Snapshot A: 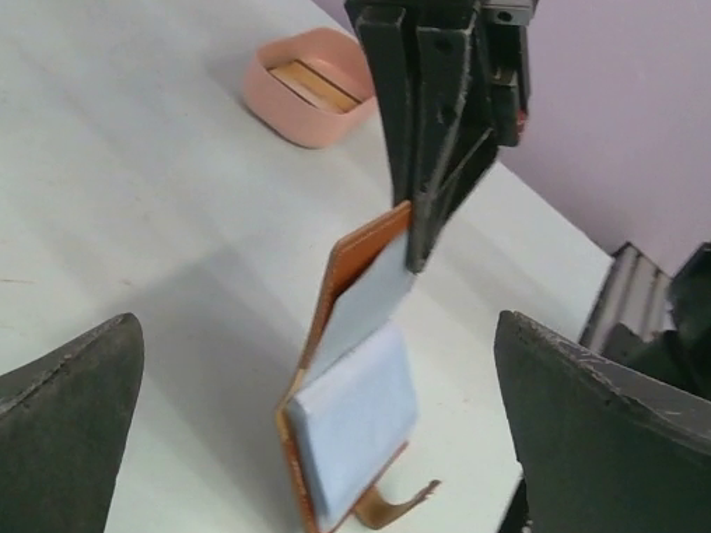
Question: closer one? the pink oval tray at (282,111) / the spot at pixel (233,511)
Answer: spot at pixel (233,511)

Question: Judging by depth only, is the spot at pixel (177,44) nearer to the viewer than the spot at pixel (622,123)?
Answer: yes

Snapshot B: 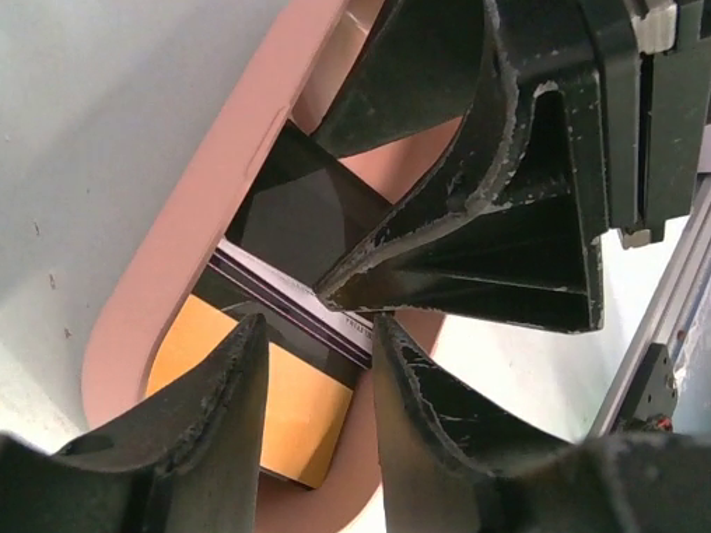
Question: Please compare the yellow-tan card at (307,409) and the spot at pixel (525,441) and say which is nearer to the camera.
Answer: spot at pixel (525,441)

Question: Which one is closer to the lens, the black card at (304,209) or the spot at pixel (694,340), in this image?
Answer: black card at (304,209)

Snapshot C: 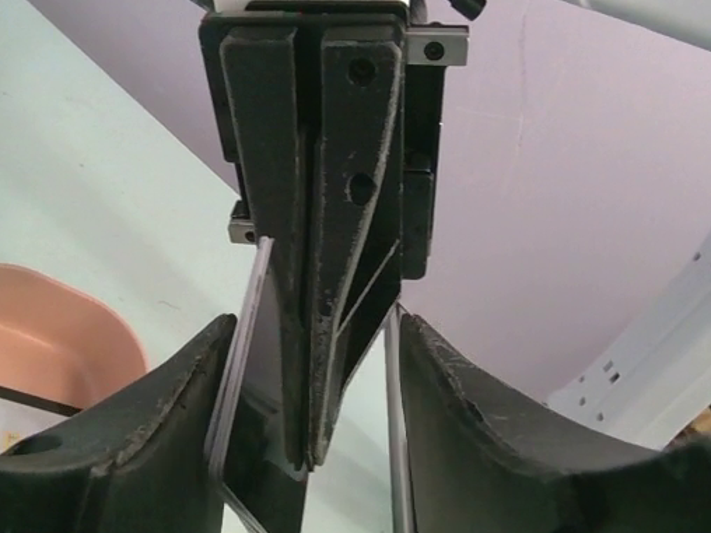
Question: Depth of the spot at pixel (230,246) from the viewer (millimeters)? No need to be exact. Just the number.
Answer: 516

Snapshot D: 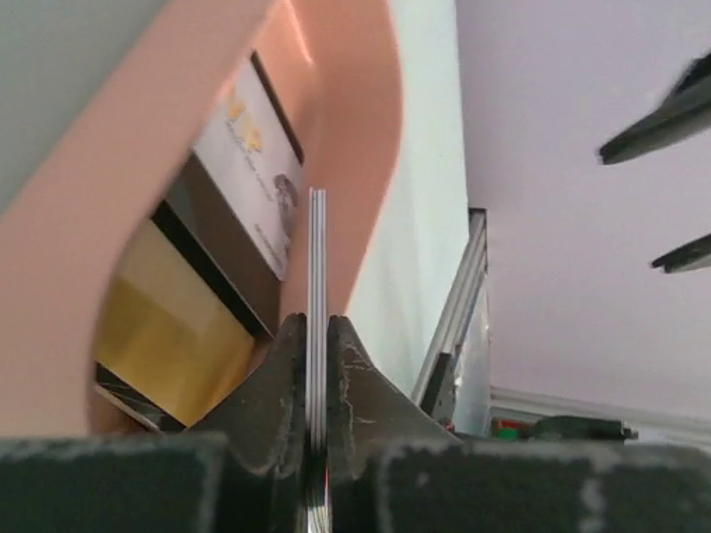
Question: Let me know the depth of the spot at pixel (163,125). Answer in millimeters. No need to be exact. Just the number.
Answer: 123

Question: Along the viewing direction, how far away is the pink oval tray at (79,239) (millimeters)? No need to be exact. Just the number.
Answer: 108

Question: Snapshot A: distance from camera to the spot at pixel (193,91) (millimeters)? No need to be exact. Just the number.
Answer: 493

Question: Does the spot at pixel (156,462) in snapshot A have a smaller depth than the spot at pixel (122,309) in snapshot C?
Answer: yes

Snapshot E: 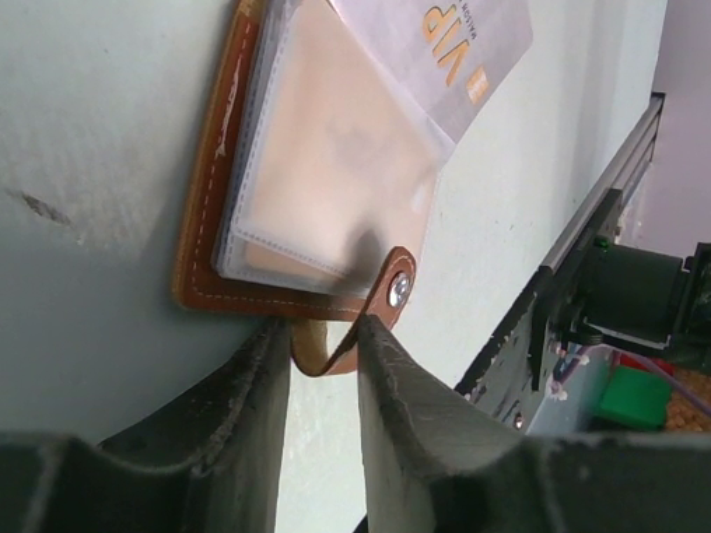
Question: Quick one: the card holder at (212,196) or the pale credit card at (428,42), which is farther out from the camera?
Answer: pale credit card

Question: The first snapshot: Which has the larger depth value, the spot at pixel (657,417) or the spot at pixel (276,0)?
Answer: spot at pixel (276,0)

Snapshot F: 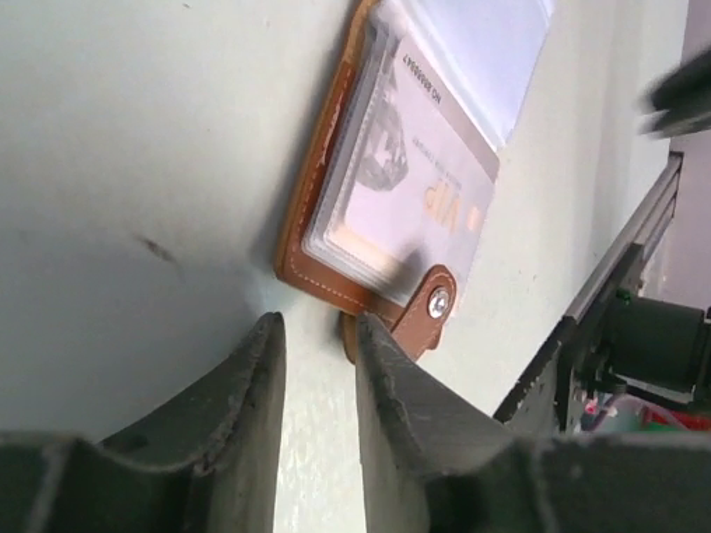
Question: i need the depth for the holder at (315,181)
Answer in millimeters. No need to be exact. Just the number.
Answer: 147

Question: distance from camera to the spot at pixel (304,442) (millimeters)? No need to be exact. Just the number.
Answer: 177

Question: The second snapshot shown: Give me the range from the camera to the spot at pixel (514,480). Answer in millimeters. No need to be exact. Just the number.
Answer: 45

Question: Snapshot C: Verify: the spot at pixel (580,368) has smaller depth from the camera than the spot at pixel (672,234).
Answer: no

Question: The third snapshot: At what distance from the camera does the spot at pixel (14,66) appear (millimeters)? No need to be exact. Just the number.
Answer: 427

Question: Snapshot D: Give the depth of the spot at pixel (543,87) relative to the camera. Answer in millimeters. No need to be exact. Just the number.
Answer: 585

